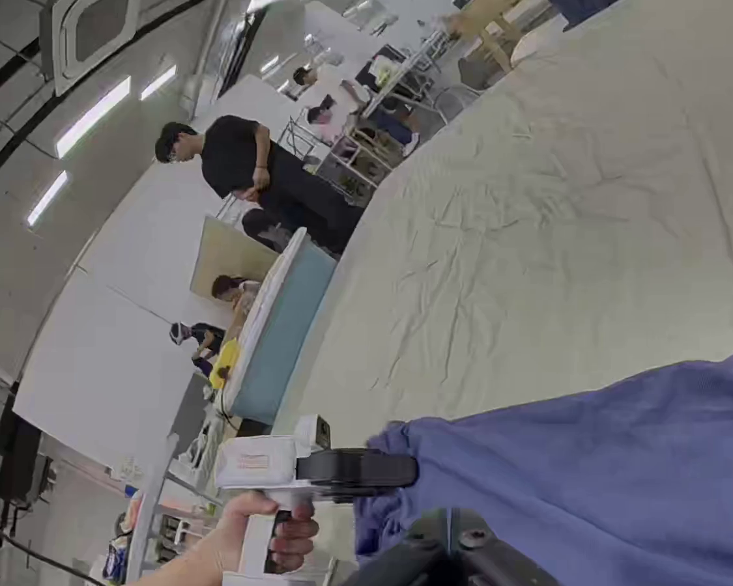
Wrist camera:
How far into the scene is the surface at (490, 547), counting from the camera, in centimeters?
7.1 centimeters
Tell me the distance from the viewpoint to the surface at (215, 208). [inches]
206.2 inches
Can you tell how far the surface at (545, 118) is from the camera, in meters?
0.533 meters
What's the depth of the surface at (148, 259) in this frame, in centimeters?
466.4 centimeters
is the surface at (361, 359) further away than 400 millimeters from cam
yes
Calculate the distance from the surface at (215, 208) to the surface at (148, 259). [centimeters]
120.7 centimeters
